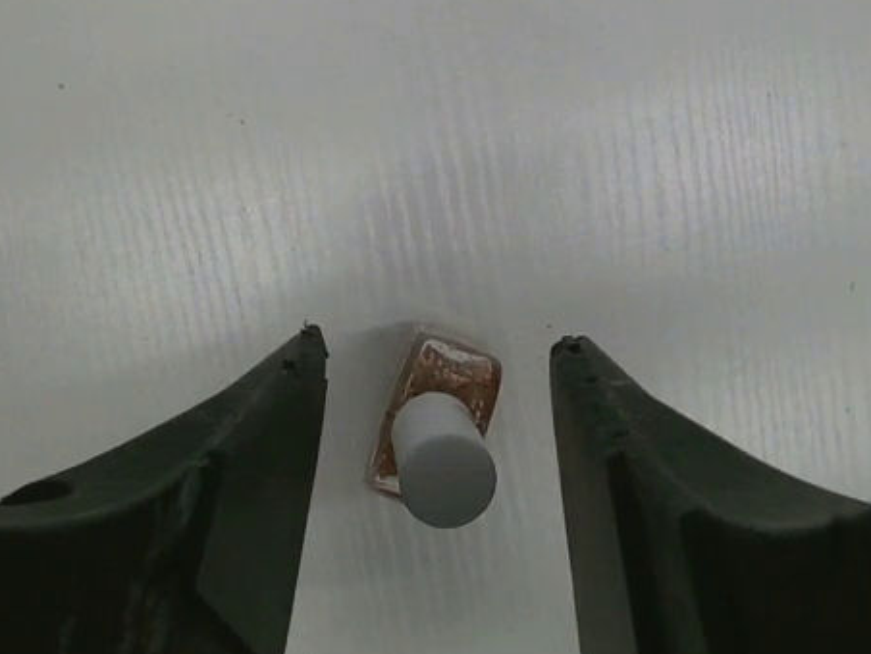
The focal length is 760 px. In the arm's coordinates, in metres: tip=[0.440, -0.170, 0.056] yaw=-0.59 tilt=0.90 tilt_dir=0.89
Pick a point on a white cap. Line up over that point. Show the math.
White cap: pixel (448, 473)
Where the gripper would land: (442, 352)
Error right in the picture ≈ -0.002 m
Error up in the picture ≈ -0.015 m
Picture right, in the arm's axes = (cos(yaw), sin(yaw)) = (cos(-0.59), sin(-0.59)) = (0.831, -0.556)
Picture up, in the arm's axes = (-sin(yaw), cos(yaw)) = (0.556, 0.831)
Move = error right · picture right + error up · picture up = -0.002 · (0.831, -0.556) + (-0.015) · (0.556, 0.831) = (-0.010, -0.011) m
Target = tip + move = (0.440, -0.170) + (-0.010, -0.011) = (0.430, -0.181) m
Length of the move = √((-0.010)² + (-0.011)²) = 0.015 m
Already lined up (within 0.02 m)? 0.015 < 0.02, so yes
